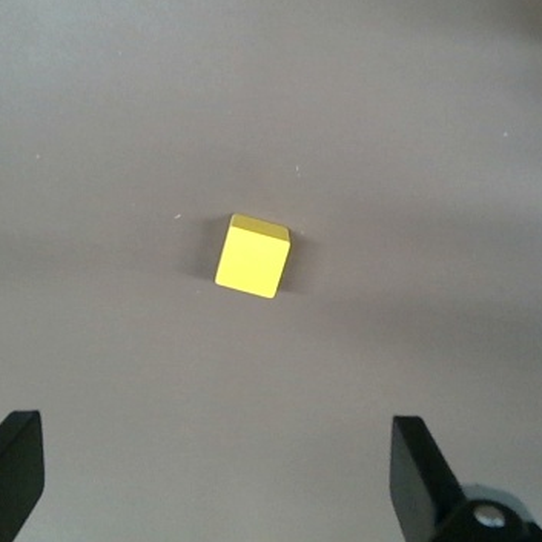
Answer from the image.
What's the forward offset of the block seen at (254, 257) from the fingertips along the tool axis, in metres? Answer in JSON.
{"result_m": 0.311}
